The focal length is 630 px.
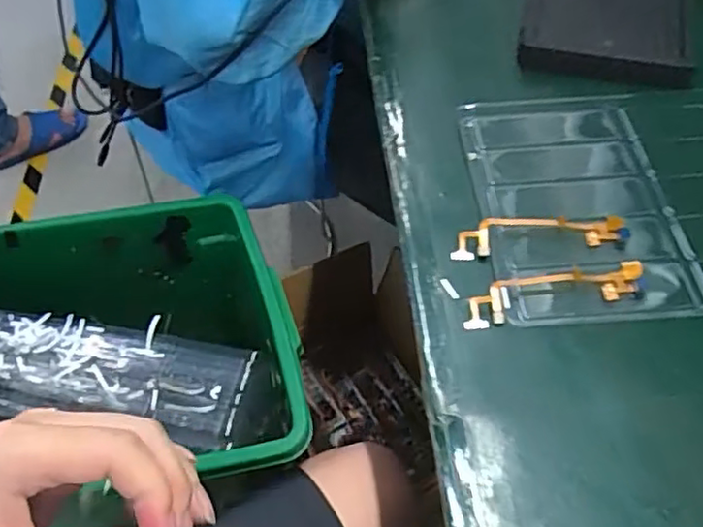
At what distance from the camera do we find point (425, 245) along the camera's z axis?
18.36 inches

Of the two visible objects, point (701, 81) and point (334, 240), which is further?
point (334, 240)

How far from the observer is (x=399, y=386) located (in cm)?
104.7

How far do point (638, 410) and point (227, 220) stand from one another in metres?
0.47

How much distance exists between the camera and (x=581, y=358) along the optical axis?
0.41 meters

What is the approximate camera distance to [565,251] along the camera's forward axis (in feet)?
1.51

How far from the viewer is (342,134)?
0.94m

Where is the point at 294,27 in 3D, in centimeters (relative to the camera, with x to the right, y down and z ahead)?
(-5.8, -23.9, 64.0)

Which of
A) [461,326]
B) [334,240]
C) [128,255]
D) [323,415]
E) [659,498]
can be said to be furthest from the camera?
[334,240]

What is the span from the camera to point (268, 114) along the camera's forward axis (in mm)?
876

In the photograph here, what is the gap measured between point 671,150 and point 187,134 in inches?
24.71

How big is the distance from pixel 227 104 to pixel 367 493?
1.774 ft

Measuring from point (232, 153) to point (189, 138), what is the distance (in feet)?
0.21

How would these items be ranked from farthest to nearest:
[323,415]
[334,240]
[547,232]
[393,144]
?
[334,240] → [323,415] → [393,144] → [547,232]

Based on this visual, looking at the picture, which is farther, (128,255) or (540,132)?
(128,255)

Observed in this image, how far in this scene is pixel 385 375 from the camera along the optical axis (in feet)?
3.48

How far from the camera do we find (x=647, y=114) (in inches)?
21.71

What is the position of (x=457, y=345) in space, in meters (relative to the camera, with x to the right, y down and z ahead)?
(0.069, 0.054, 0.416)

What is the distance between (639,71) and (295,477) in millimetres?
476

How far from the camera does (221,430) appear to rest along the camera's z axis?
56.6 centimetres

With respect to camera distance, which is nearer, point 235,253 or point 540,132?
point 540,132

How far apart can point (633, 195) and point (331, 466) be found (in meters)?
0.33

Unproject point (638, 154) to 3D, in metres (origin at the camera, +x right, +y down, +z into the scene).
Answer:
(0.238, -0.090, 0.524)
